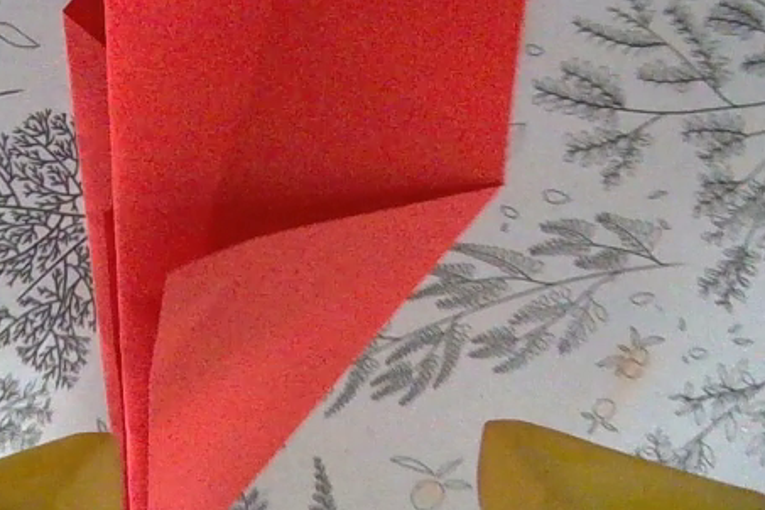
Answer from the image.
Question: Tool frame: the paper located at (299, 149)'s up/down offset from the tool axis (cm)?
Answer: Up: 2.4 cm.

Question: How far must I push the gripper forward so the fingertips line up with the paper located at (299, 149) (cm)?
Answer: 6.1 cm.

